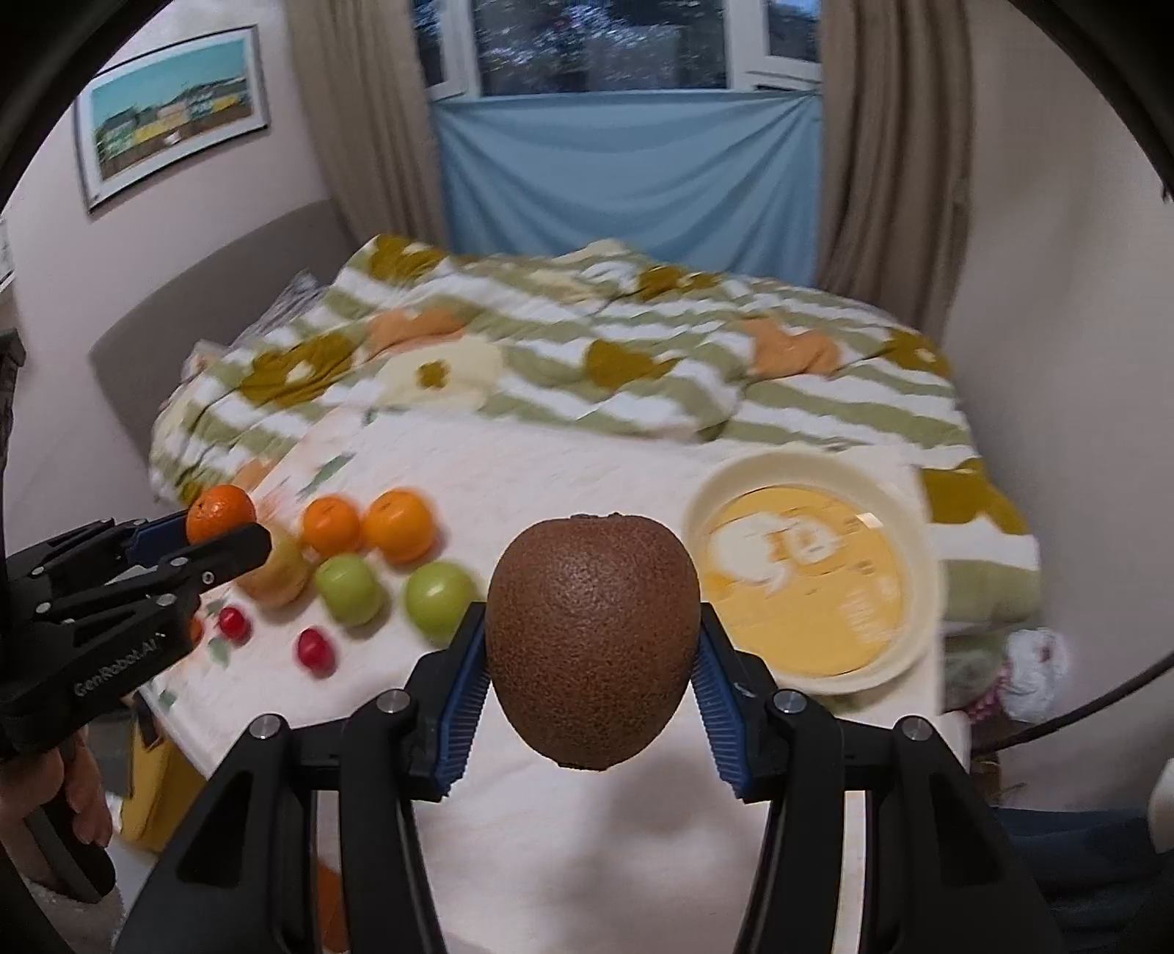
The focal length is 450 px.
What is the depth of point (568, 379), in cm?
79.4
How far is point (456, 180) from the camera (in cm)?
131.5
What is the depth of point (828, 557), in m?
0.298
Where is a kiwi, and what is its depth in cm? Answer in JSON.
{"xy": [593, 607], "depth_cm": 9.1}
